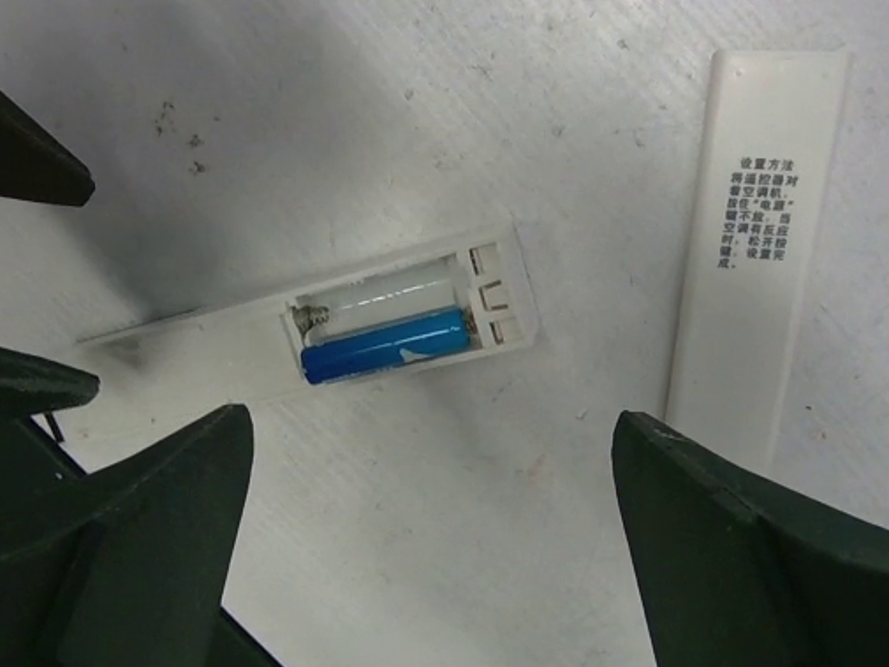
In the real world, how long is the battery at 386,347?
(A) 2.2 centimetres
(B) 9.4 centimetres
(C) 1.0 centimetres
(D) 4.5 centimetres
=> (D)
How much is the width of the battery at 386,347? (in cm)
=> 1.1 centimetres
